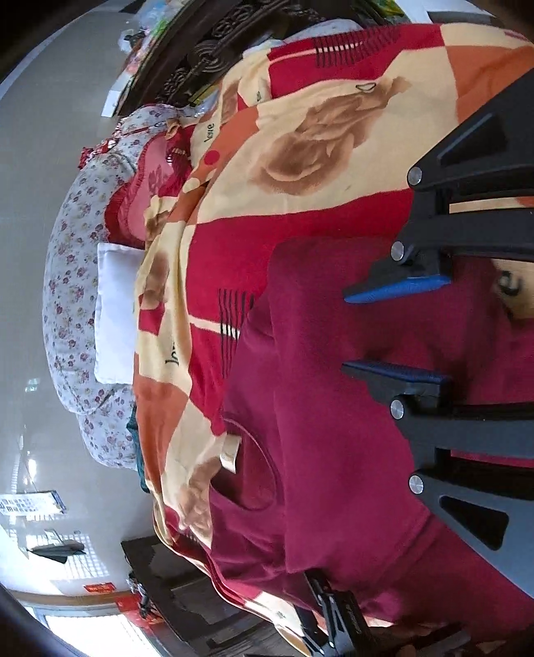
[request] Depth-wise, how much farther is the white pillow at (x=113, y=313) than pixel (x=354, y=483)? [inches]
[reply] It's 16.5 inches farther away.
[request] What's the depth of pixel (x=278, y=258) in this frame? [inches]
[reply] Its depth is about 6.3 inches.
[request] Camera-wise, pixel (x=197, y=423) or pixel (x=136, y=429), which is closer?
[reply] Pixel (x=197, y=423) is closer.
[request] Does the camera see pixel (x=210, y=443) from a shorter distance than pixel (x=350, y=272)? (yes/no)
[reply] no
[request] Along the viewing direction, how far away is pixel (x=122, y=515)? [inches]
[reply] That's 39.1 inches.
